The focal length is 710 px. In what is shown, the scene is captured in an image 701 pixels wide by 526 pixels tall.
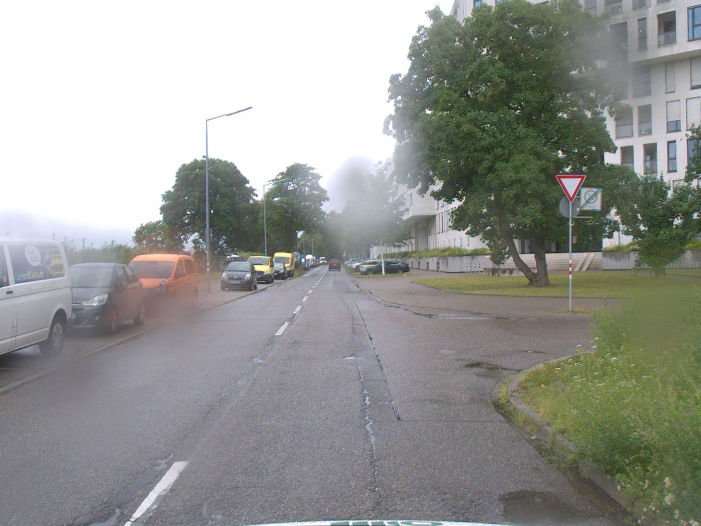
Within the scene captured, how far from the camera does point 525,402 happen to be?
25.0 ft

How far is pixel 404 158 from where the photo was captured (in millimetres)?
28760

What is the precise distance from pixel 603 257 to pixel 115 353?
49431 mm

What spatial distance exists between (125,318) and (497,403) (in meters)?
11.1

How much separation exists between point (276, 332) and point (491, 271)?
37.6 meters

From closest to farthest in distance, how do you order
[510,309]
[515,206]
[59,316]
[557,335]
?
1. [59,316]
2. [557,335]
3. [510,309]
4. [515,206]

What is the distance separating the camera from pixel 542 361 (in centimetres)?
1050

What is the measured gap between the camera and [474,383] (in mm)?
8878

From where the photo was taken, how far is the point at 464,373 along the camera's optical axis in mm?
9659

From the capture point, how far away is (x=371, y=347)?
12491mm

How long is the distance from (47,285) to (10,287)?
4.22 ft

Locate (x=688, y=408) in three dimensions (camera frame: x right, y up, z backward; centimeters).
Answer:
(180, -74, -377)

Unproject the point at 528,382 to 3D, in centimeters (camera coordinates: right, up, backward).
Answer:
(216, -138, -863)

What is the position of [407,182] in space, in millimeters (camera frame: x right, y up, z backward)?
(2496, 3345, -30945)

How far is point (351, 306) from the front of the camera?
79.7ft

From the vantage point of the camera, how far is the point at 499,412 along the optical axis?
24.0 ft

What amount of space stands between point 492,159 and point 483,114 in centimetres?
241

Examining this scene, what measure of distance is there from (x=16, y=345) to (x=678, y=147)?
177ft

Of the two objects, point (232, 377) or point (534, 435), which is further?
point (232, 377)

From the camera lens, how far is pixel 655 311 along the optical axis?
8034 millimetres

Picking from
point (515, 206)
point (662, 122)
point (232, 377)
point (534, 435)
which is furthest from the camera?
point (662, 122)

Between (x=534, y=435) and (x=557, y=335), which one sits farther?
(x=557, y=335)

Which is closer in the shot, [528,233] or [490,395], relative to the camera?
[490,395]
